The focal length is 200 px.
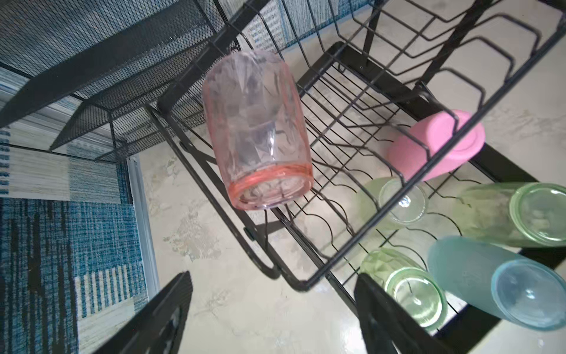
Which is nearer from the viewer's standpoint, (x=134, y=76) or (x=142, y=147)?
(x=134, y=76)

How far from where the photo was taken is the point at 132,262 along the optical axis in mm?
482

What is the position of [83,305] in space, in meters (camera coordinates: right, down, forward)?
(-0.348, 0.233, 0.365)

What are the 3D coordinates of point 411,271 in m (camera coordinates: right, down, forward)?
(0.163, 0.110, 0.231)

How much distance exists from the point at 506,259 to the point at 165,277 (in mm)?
529

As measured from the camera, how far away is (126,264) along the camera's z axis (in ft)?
1.535

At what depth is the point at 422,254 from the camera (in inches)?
12.19

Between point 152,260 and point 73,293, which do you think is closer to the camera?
point 73,293

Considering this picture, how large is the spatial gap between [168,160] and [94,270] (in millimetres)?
253

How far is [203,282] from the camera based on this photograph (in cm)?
40.7

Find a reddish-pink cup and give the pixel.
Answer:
(257, 132)

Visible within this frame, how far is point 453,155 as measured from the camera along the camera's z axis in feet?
0.753

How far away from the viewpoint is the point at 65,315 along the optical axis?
337mm

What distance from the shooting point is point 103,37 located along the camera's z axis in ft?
1.093

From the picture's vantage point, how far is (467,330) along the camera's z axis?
0.268 m

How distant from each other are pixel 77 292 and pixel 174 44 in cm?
45.8

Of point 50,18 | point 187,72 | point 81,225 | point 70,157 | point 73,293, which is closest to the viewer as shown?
point 187,72

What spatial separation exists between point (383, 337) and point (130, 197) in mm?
638
